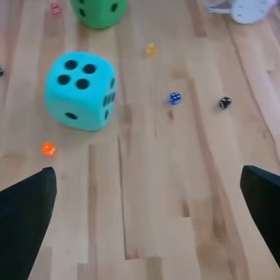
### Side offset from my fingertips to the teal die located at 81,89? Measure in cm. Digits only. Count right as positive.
-7.4

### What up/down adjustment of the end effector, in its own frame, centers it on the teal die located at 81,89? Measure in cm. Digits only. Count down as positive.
-0.4

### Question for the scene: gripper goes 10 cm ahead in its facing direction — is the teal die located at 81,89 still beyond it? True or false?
True.

